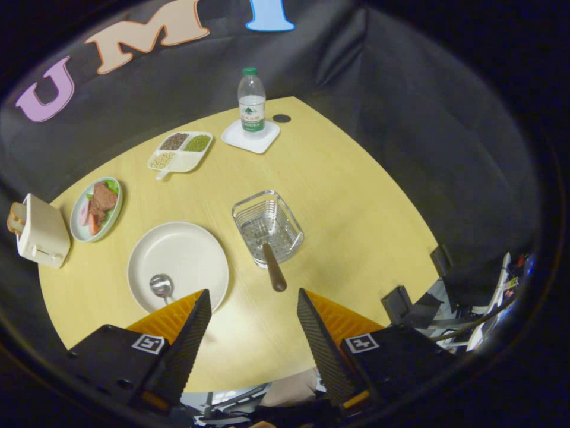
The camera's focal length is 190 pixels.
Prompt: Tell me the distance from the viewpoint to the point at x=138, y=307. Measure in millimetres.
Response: That's 253 mm.

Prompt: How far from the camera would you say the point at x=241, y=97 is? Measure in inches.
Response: The camera is 15.1 in from the point at x=241, y=97.

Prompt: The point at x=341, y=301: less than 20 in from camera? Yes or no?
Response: Yes.

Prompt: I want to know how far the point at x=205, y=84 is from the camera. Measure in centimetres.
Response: Somewhere near 51.3 cm.

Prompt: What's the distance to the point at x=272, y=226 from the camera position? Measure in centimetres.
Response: It's 35.7 cm away.

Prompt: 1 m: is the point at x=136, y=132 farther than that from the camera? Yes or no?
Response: No.

